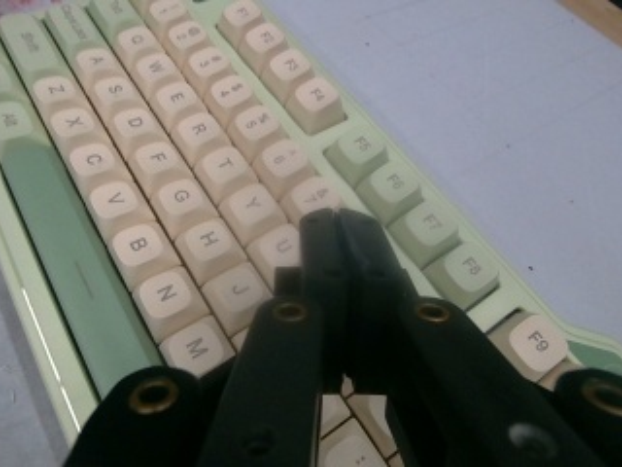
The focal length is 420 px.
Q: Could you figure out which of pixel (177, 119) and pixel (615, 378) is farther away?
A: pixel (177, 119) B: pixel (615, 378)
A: A
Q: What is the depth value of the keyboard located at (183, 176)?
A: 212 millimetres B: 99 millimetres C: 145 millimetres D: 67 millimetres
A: C
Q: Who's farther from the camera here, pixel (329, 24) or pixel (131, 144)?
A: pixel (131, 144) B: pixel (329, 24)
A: B
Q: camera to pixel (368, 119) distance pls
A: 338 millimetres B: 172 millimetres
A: B
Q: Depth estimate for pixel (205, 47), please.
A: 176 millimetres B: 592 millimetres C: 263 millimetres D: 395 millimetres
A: A
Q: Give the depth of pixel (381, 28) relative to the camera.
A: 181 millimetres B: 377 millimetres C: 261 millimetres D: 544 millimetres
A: C
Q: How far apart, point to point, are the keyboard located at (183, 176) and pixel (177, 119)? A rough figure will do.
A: 27 millimetres
